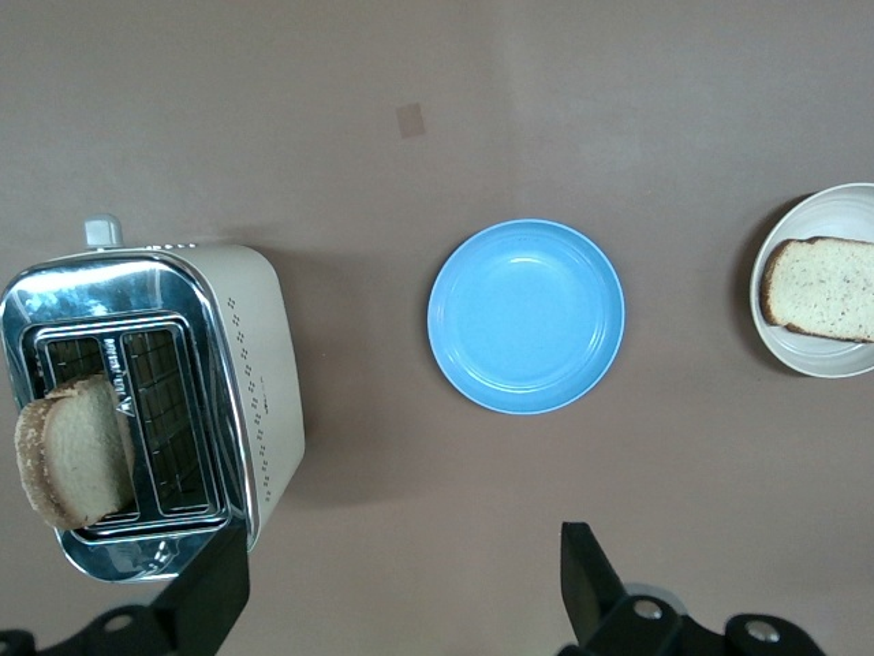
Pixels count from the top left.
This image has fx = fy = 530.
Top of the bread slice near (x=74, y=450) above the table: 23 cm
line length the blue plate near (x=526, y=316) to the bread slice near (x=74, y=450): 40 cm
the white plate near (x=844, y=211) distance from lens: 54 cm
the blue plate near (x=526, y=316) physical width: 20 cm
